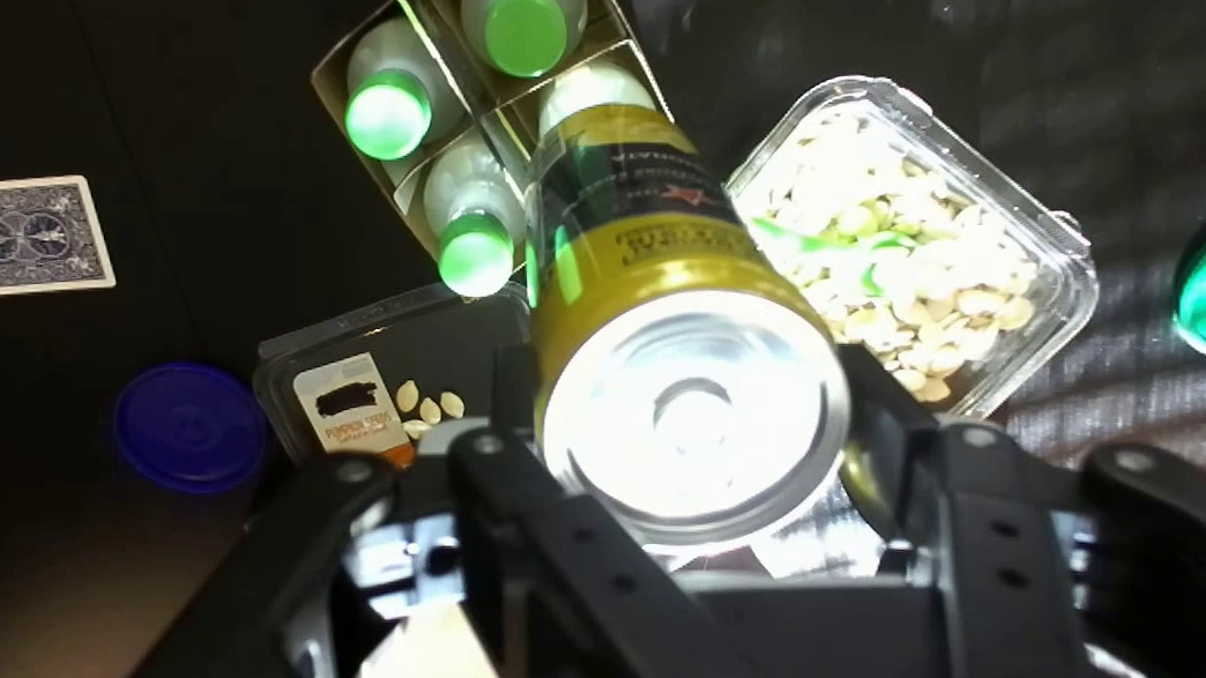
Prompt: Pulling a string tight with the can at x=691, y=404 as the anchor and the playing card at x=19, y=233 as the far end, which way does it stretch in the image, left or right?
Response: left

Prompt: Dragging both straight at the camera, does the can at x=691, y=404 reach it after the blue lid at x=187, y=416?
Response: no

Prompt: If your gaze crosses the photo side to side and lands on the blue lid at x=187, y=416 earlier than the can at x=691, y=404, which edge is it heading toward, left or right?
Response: right

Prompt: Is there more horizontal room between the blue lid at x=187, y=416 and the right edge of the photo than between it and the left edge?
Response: yes

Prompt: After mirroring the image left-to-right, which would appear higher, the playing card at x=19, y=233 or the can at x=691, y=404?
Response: the playing card

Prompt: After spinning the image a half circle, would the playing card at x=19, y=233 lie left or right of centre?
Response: right

